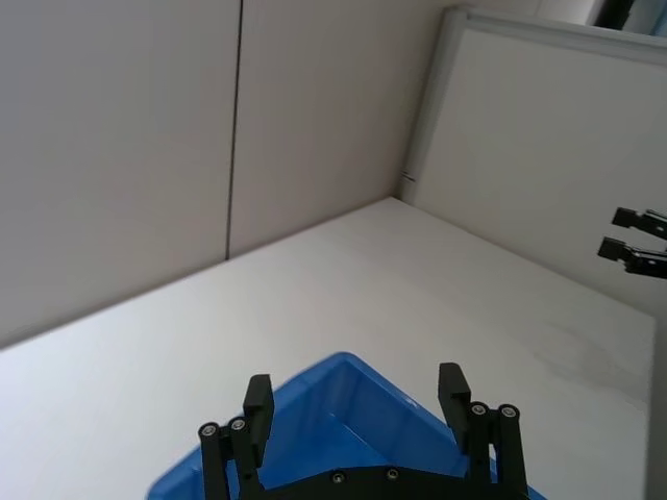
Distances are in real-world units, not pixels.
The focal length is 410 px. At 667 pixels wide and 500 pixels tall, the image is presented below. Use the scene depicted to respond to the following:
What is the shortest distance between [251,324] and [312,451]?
0.168 m

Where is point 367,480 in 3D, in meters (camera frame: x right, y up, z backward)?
(0.010, -0.071, -0.122)

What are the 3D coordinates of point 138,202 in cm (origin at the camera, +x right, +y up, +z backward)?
(-20.3, 4.3, -42.1)

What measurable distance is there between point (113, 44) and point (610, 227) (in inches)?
28.15

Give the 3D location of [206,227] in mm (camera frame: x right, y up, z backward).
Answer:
(-160, 20, -512)

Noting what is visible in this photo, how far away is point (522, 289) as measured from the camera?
2.089ft

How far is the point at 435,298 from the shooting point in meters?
0.570

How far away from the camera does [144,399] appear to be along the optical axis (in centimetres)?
35.2

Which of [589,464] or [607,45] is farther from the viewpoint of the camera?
[607,45]

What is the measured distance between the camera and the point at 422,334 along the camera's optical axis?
1.629 ft

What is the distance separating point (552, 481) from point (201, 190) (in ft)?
1.490

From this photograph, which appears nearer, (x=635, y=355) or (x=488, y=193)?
(x=635, y=355)

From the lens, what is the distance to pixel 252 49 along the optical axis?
0.449m

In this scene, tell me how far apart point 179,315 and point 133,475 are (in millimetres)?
181

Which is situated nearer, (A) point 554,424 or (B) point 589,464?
(B) point 589,464

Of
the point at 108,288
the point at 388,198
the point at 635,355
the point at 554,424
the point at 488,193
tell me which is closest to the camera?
the point at 554,424

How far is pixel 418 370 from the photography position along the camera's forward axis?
443 millimetres

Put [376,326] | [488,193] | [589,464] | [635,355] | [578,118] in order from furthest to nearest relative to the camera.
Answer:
[488,193]
[578,118]
[635,355]
[376,326]
[589,464]

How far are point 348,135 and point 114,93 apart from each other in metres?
0.376

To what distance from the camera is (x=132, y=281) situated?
459 mm

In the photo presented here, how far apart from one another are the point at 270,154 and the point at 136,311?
253 mm

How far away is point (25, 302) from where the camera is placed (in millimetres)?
374

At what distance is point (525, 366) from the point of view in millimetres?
479
